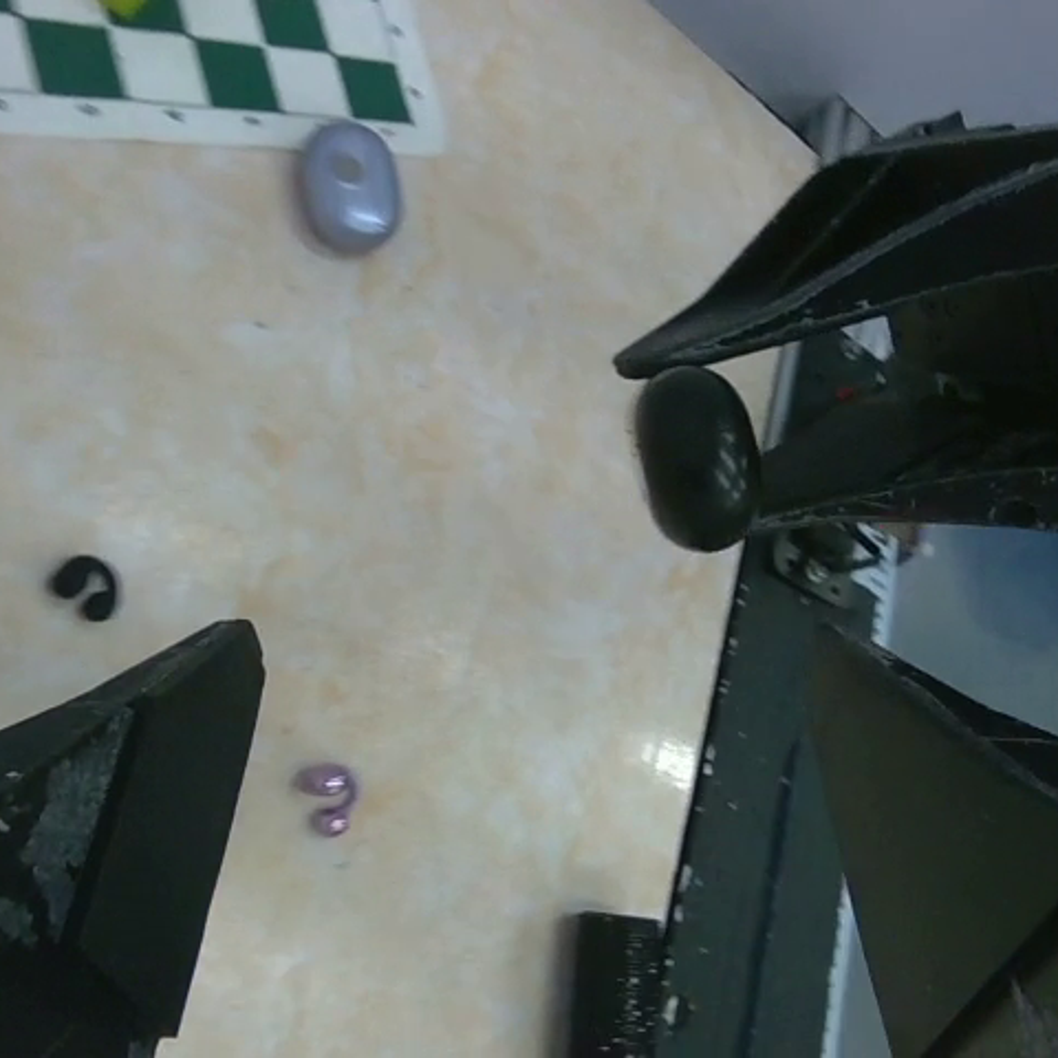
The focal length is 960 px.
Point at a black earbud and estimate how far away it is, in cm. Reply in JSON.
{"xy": [84, 574], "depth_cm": 36.6}
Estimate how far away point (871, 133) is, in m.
0.761
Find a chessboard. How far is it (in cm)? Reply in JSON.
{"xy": [195, 71], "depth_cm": 44.6}
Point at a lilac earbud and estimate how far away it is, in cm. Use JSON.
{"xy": [325, 781], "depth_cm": 39.6}
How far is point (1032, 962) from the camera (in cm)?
8.2
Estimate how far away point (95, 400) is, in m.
0.389
